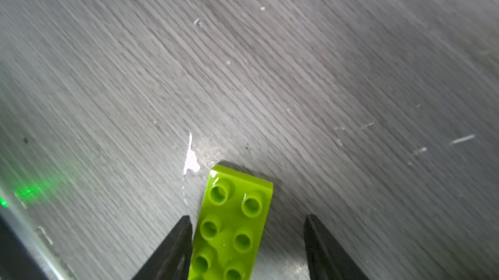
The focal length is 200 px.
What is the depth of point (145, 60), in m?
0.104
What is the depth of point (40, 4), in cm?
11.2
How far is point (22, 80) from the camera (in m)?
0.114
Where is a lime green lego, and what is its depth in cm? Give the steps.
Pixel: (237, 196)
Edge pixels: (197, 224), (260, 239)
Apparent span = √((260 − 197)² + (239 − 224)²) = 65 px
True span ≈ 2.9 cm
Depth = focal length × true span / apparent span = 200 × 2.9 / 65 = 8.9 cm
